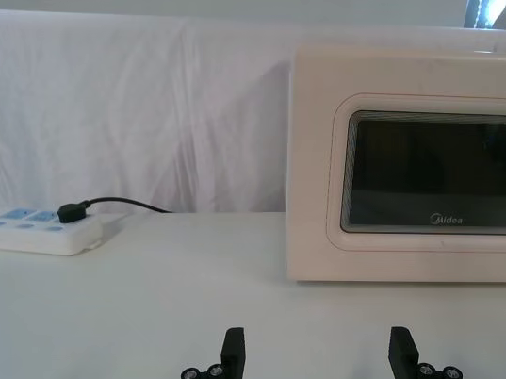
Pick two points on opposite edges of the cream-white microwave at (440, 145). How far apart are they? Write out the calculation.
True size ≈ 24.2 cm
Endpoints: (440, 281), (441, 53)
Apparent size = √((441 − 440)² + (281 − 53)²) = 228 px
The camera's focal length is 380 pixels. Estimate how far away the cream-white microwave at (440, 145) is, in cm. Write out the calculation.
Depth = focal length × true size / apparent size = 380 × 24.2 / 228 = 40.3 cm
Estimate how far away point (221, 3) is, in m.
0.78
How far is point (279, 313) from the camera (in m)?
0.38
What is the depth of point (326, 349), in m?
0.33
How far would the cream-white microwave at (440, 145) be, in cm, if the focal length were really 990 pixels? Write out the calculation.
Depth = focal length × true size / apparent size = 990 × 24.2 / 228 = 105.1 cm
